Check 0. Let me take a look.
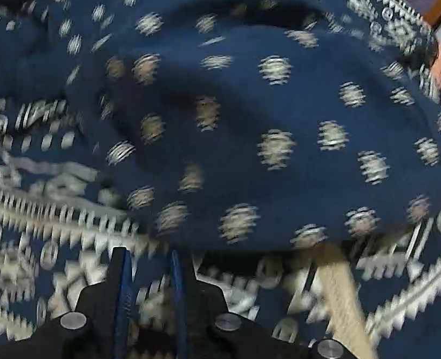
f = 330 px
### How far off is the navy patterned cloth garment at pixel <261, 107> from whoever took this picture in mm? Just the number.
124

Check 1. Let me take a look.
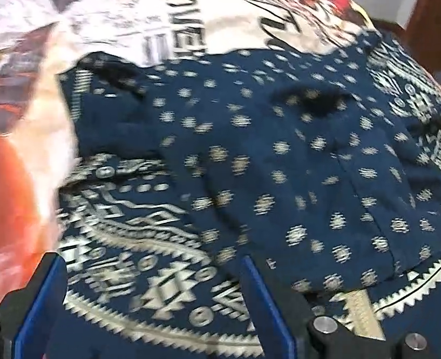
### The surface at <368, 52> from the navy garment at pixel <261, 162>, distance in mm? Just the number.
290

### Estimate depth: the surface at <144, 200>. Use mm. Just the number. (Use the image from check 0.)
140

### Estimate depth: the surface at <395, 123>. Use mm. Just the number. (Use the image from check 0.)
136

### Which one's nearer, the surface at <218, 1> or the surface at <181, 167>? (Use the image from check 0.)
surface at <181, 167>

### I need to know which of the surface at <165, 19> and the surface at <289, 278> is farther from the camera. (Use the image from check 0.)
surface at <165, 19>

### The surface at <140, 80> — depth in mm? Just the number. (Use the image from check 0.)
135

